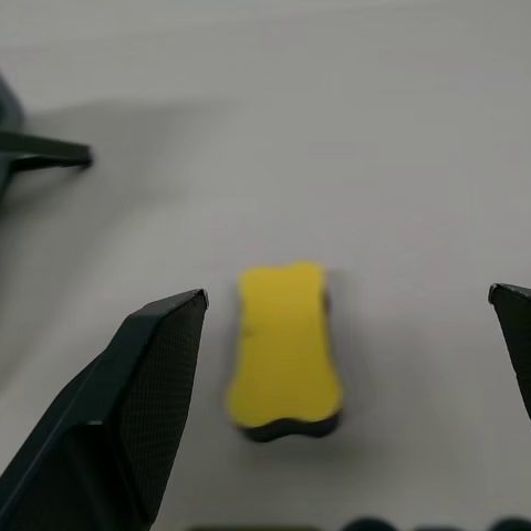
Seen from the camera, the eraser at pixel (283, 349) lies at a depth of 14 cm.
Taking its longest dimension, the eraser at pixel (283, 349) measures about 6 cm.
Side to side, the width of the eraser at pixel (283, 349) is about 3 cm.
